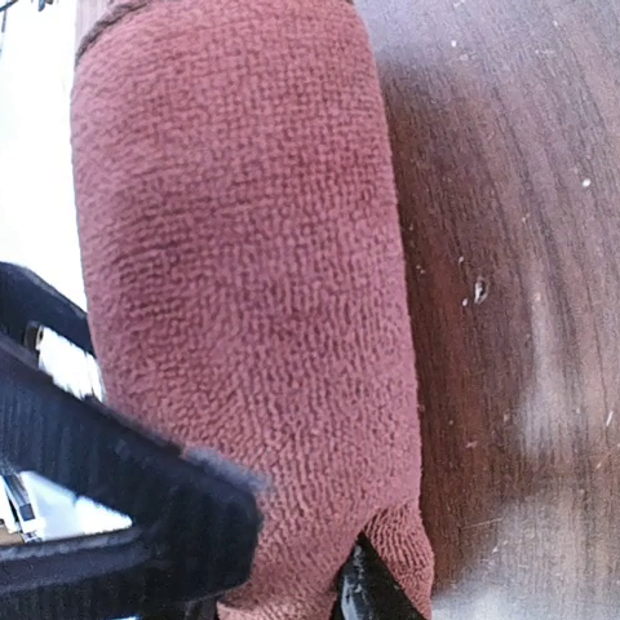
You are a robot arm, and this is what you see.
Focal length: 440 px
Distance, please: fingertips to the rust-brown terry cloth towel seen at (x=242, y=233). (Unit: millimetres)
74 mm
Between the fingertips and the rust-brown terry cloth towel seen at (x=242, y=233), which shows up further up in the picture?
the rust-brown terry cloth towel seen at (x=242, y=233)
